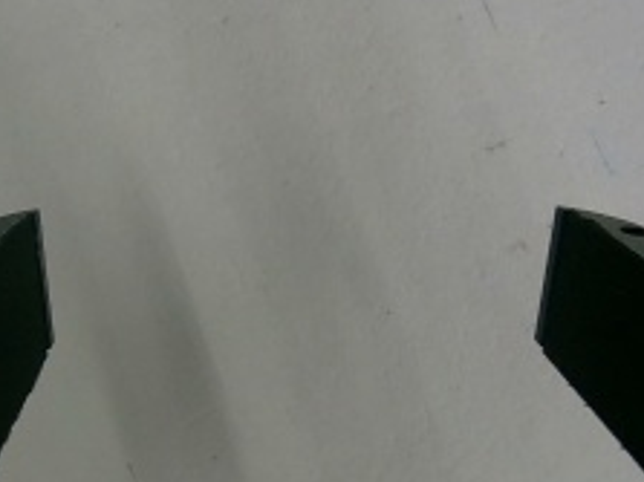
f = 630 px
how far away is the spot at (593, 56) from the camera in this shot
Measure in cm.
18.6
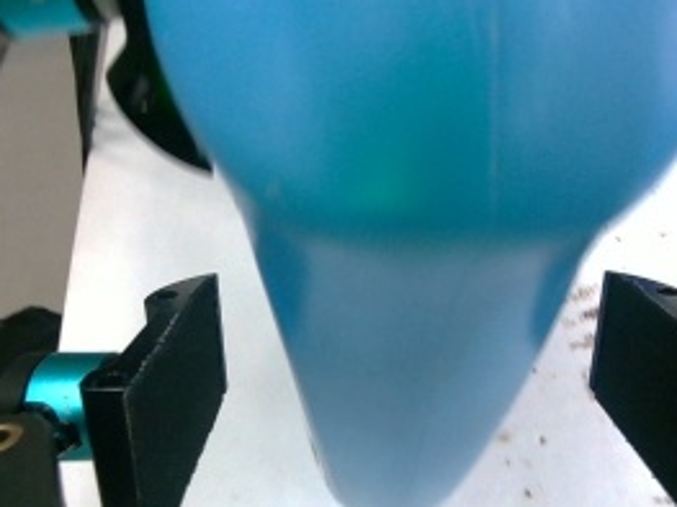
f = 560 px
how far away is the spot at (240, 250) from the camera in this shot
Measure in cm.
27.9
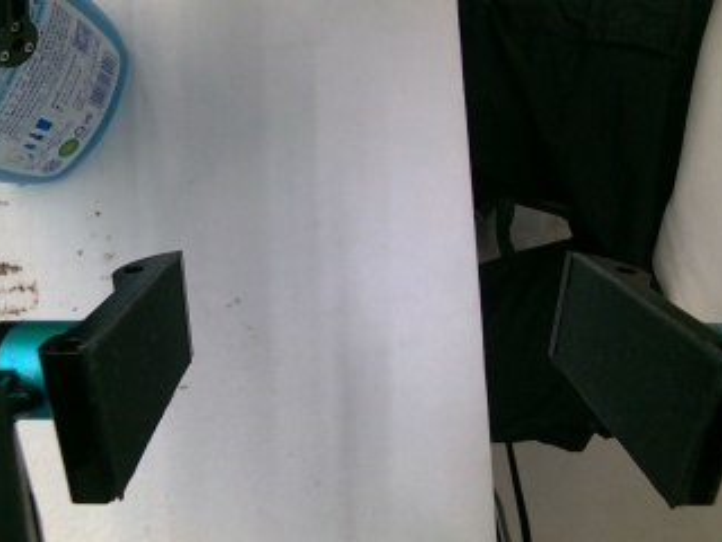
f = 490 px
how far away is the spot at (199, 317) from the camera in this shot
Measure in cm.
24.4
